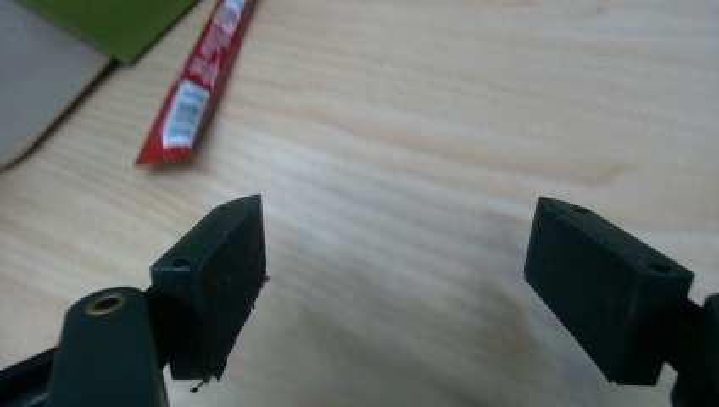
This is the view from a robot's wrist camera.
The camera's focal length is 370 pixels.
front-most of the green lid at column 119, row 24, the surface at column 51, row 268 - The surface at column 51, row 268.
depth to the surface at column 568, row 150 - 5.4in.
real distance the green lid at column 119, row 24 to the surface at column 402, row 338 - 7.6in.
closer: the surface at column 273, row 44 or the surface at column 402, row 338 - The surface at column 402, row 338.
